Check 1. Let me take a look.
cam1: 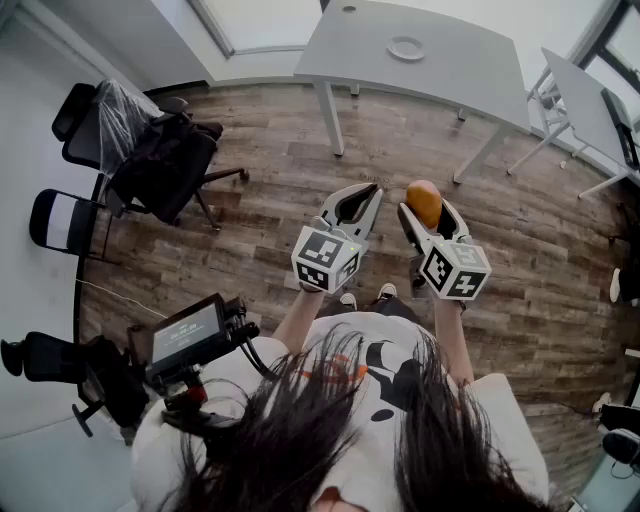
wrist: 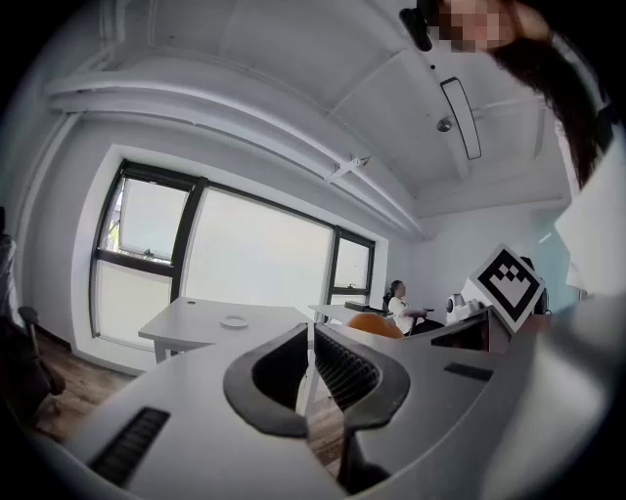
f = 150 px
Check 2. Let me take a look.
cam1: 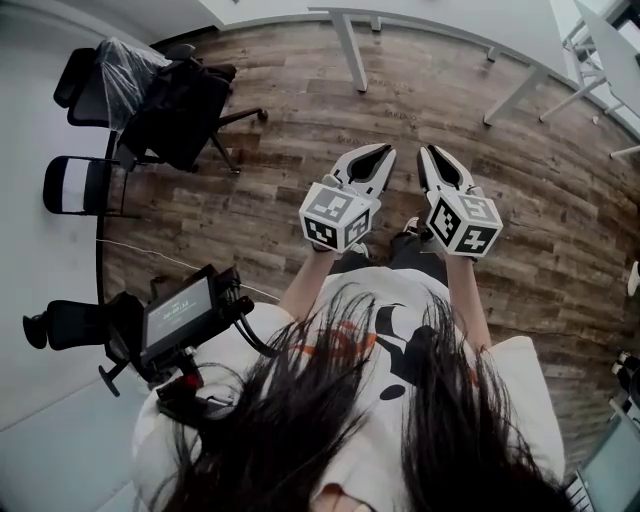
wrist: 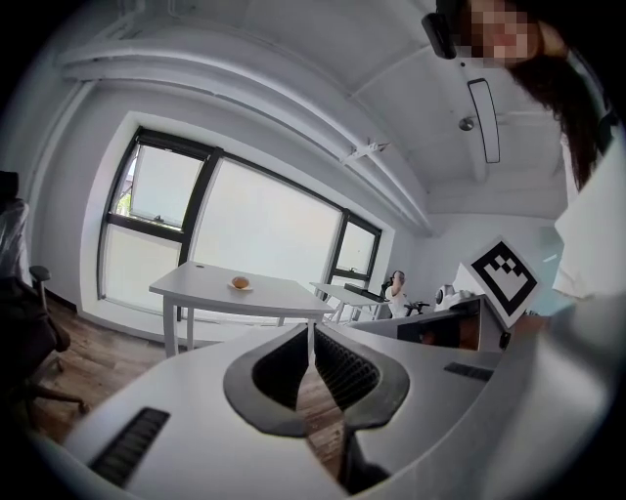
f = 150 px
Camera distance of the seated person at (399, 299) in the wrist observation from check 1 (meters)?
1.87 m.

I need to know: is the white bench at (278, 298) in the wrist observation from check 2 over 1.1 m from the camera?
No.

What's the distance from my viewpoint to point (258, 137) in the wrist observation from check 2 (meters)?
1.04 m.

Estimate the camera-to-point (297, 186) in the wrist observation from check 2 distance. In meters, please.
1.59 m.

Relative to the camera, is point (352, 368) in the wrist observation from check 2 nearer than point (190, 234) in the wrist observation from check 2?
Yes.

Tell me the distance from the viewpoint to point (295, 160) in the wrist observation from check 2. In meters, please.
1.24 m.

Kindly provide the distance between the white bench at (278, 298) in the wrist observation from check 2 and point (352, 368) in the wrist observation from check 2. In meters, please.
0.76 m.

